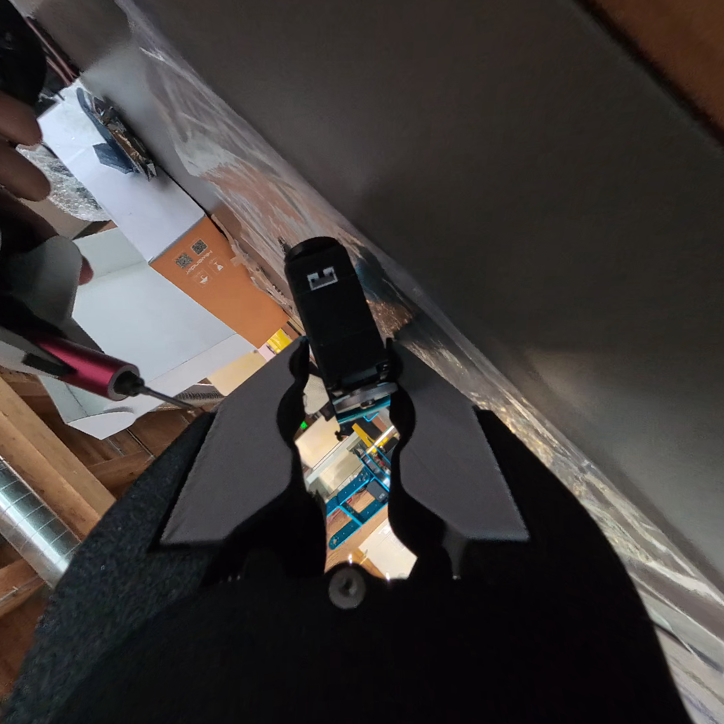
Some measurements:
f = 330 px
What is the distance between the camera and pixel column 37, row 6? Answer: 25.0 cm.
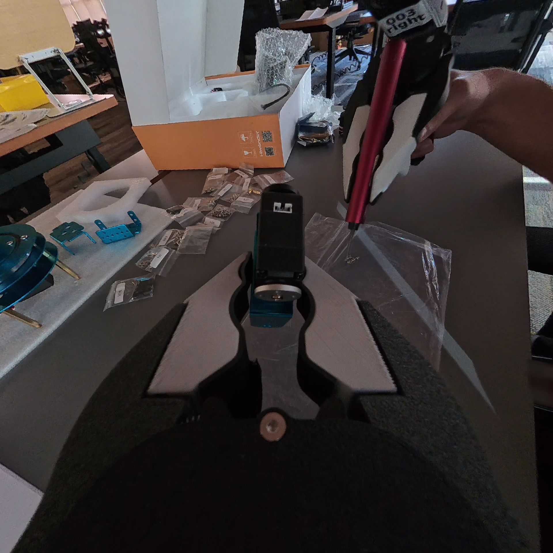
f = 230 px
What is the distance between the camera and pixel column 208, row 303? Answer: 9.2 cm.
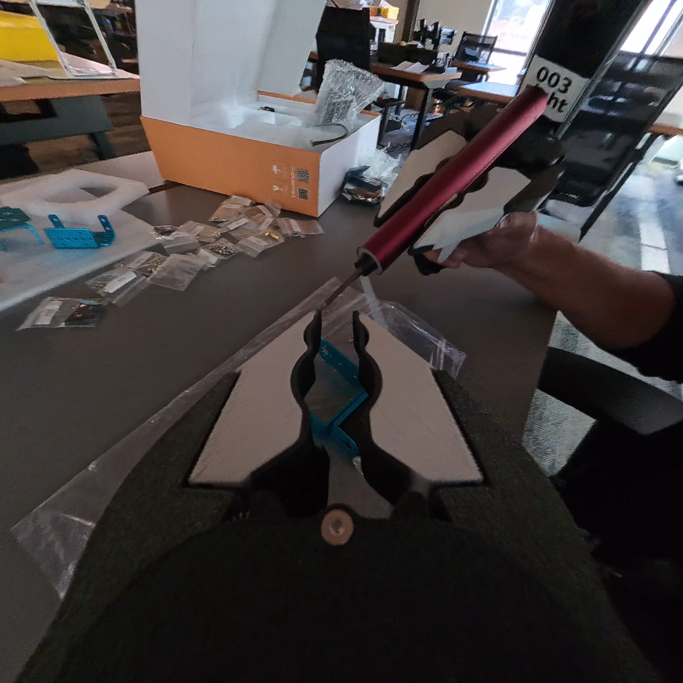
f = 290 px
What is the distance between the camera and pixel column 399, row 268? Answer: 37.7 cm.
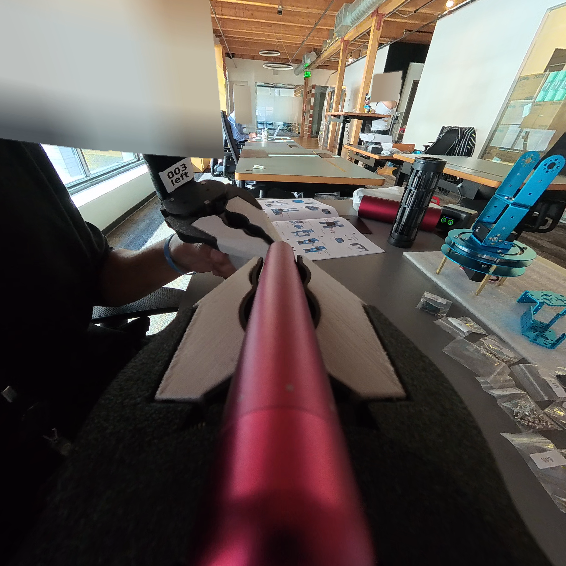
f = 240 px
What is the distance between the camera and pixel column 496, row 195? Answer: 37.4 cm.
